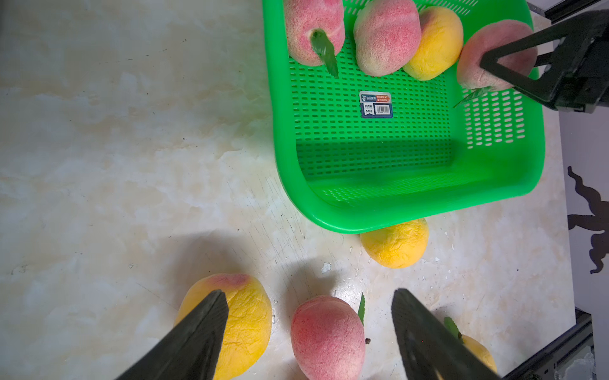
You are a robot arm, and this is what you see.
Input: I need to center on the held pink peach at [474, 49]. Shift left or right?
Output: With the gripper as reference, the held pink peach at [474, 49] sits to the right.
Input: I need to center on the label at [376, 104]. Shift left or right?
Output: With the gripper as reference, the label at [376, 104] sits to the right.
Input: The held pink peach at [474, 49]: still ahead of the fingertips after they advance 20 in in the direction they face? Write 1 for yes and 0 for no.
Output: 0
Input: How deep is the label at [376, 104] relative to the fingertips, in the gripper's pointing direction?
Output: The forward distance from the fingertips along the tool axis to the label at [376, 104] is 9.5 in.
